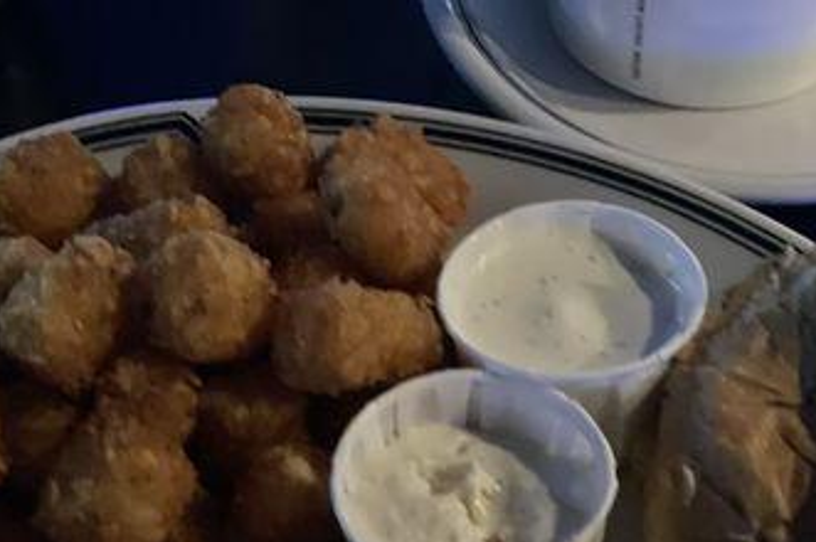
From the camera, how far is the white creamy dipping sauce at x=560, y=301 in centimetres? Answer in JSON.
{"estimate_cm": 58.8}
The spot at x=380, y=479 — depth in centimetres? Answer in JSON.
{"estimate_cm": 55.8}
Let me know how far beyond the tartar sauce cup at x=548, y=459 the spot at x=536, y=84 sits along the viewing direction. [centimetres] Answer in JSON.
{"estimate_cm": 10.6}
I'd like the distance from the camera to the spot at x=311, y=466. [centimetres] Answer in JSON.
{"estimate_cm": 56.4}
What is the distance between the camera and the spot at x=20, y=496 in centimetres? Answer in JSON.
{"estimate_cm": 57.4}
